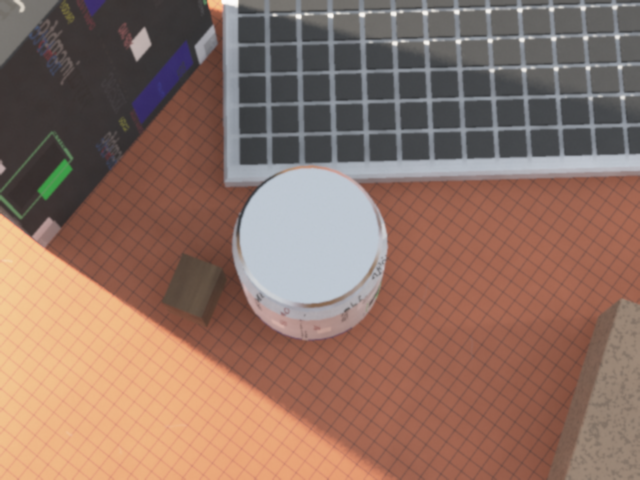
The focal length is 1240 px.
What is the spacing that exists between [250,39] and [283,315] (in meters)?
0.188

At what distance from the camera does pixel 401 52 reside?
737 mm

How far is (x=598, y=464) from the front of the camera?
64.0cm

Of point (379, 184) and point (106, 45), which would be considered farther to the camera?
point (379, 184)

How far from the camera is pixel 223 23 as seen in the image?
0.747 meters

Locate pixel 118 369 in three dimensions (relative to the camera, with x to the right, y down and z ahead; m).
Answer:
(-0.116, 0.075, 0.712)

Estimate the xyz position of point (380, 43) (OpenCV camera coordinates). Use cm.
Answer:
(3.6, -11.7, 73.9)

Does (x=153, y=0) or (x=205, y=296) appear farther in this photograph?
(x=205, y=296)

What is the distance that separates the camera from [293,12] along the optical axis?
74.7 centimetres

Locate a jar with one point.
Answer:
[310, 252]

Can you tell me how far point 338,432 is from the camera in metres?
0.703

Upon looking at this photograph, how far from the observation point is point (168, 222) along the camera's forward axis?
73.2cm

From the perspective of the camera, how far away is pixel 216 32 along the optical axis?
75.9 centimetres

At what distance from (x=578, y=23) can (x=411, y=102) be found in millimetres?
112

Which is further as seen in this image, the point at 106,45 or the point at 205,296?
the point at 205,296

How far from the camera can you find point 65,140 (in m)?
0.650

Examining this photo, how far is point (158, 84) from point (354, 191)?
0.492ft

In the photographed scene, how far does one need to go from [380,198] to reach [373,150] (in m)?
0.030
